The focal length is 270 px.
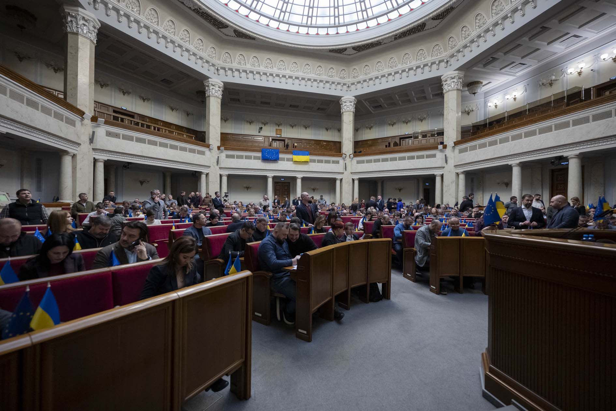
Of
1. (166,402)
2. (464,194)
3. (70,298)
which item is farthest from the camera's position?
(464,194)

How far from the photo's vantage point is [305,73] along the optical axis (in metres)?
17.9

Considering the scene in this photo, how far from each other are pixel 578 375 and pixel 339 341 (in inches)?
77.8

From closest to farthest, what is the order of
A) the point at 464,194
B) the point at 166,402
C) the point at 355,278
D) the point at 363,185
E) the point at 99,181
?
the point at 166,402, the point at 355,278, the point at 99,181, the point at 464,194, the point at 363,185

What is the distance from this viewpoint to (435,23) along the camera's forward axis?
1461 cm

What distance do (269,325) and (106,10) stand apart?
14.0 m

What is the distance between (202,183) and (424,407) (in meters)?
15.3

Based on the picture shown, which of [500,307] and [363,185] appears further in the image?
[363,185]

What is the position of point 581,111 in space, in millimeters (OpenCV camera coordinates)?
(9451, -3259, 9359)

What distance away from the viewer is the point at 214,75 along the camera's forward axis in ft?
52.0

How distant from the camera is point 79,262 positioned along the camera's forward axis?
8.01ft

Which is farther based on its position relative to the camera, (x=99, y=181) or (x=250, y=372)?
(x=99, y=181)

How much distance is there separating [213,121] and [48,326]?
15.9 m

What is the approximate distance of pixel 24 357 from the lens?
0.96m

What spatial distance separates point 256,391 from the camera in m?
2.17

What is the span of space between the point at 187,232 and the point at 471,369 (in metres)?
4.13

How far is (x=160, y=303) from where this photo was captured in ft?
4.79

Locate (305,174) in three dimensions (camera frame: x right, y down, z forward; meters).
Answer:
(-0.14, -2.08, 17.94)

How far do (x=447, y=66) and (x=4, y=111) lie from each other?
18.0 metres

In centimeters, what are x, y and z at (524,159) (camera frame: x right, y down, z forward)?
(909, -195, 1139)

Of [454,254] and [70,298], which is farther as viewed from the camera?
[454,254]

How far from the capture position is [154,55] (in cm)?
1316

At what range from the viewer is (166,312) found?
149 centimetres
